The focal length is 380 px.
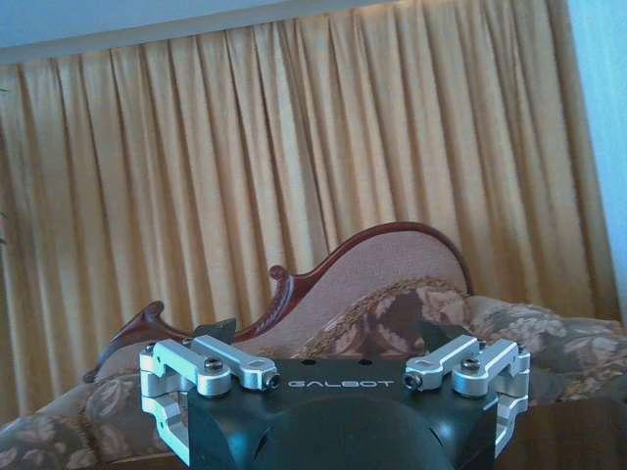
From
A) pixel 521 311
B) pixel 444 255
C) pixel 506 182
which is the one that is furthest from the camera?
pixel 506 182

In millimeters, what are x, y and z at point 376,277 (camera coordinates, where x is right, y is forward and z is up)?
(272, 1557, -161)

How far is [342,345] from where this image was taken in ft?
4.432

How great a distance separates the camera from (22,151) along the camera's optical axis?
2196mm

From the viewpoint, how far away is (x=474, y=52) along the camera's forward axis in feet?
7.157

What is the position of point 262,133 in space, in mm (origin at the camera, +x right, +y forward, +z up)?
(-266, 2152, 585)

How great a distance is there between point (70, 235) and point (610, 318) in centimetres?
306.9

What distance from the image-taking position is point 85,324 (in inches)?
86.75

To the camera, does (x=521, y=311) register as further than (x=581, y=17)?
No

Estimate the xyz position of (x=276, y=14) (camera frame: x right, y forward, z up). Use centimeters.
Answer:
(-18.2, 211.1, 124.0)

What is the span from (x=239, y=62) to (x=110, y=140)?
871mm

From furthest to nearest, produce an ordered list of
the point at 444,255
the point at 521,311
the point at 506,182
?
1. the point at 506,182
2. the point at 444,255
3. the point at 521,311

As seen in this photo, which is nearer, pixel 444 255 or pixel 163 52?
pixel 444 255

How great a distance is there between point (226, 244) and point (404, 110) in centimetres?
126.7

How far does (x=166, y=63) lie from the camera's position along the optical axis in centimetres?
219.8

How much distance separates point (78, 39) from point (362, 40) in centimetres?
156.9

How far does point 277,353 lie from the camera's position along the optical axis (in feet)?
5.026

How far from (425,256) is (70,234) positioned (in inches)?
77.12

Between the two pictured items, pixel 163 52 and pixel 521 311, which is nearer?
pixel 521 311

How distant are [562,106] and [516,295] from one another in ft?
3.581

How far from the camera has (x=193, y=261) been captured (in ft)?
7.154

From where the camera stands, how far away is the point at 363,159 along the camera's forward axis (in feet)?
7.205

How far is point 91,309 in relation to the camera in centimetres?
220.5
